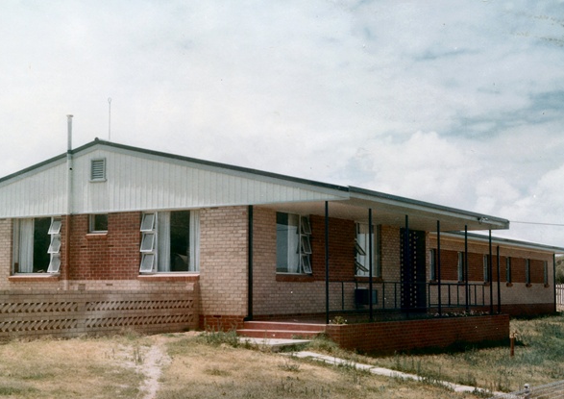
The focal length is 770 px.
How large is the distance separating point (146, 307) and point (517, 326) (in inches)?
562

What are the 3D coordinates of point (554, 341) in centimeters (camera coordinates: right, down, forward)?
(755, 394, 2139)

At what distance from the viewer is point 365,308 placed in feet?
69.5

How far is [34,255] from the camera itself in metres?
21.0

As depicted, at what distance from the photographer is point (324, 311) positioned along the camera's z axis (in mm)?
19692

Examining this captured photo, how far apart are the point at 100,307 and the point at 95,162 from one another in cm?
540

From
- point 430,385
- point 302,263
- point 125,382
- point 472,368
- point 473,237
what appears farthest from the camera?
point 473,237

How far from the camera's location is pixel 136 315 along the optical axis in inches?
633

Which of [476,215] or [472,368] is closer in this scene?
[472,368]

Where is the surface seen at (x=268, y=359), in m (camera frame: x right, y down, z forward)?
(-0.23, 2.76, 13.31)

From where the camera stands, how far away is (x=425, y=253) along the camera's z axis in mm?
24831

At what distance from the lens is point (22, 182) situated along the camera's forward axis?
21.2 meters

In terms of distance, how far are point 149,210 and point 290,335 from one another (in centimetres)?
510

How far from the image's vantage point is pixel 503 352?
18.3 meters

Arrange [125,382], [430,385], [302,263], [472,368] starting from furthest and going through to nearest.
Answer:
[302,263] > [472,368] > [430,385] > [125,382]

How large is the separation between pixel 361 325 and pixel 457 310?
29.8 ft

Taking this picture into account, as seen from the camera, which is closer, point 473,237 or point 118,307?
point 118,307

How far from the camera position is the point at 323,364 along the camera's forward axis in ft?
43.2

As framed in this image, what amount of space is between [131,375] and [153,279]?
7636 mm

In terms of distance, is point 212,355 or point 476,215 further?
point 476,215

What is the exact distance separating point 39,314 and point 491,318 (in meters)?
12.3

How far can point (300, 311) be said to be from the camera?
61.9 ft

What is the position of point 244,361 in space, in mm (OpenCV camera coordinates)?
(-632, 2721, 12947)
